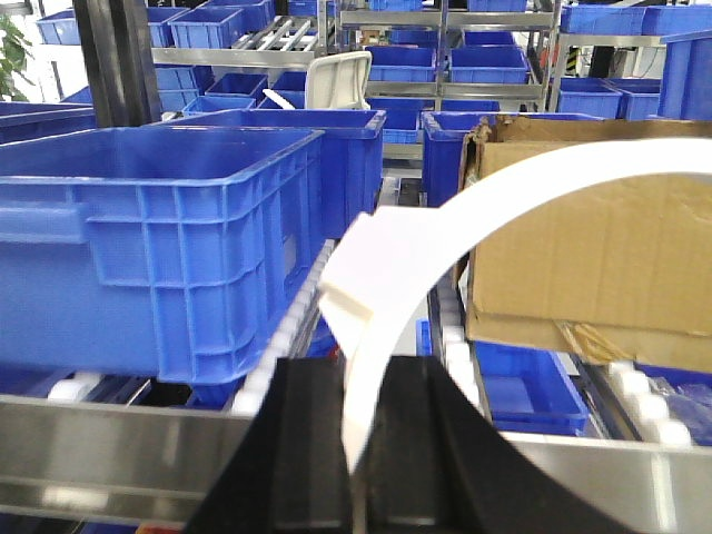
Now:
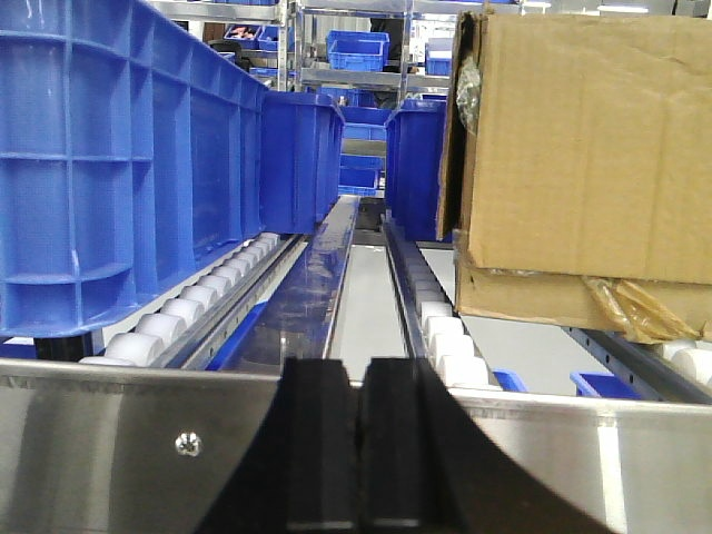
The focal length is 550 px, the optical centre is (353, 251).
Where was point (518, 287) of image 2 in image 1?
[507, 325]
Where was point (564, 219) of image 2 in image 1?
[538, 282]
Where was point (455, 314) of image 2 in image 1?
[466, 337]
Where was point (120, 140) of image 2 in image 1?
[248, 257]
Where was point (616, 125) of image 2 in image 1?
[575, 220]
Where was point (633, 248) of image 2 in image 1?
[586, 302]
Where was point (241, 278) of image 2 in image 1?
[313, 299]
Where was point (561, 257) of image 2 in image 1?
[536, 307]
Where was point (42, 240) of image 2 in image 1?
[213, 329]
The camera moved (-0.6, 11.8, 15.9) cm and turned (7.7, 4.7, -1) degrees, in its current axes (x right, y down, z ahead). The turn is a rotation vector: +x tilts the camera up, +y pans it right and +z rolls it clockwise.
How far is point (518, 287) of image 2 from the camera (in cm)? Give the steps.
Match in image 1: (507, 325)
Lens distortion: small
With the camera's turn undone = (507, 325) rotated by (-7.7, -4.7, 1) degrees = (461, 402)
Parallax in y = 402 − 287 = 115 px
Pixels from centre = 402 − 251 = 151 px
Depth = (focal length × move down − pixels from centre × move ahead) / parallax = (550 × 11.8 − 151 × 15.9) / 115 = (6490 − 2400.9) / 115 = 4089.1 / 115 = 35.6 cm
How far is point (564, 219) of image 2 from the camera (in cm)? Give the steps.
Match in image 1: (538, 282)
Lens distortion: small
With the camera's turn undone = (538, 282) rotated by (-7.7, -4.7, 1) degrees = (490, 358)
Parallax in y = 358 − 219 = 139 px
Pixels from centre = 358 − 251 = 107 px
Depth = (focal length × move down − pixels from centre × move ahead) / parallax = (550 × 11.8 − 107 × 15.9) / 139 = (6490 − 1701.3) / 139 = 4788.7 / 139 = 34.5 cm
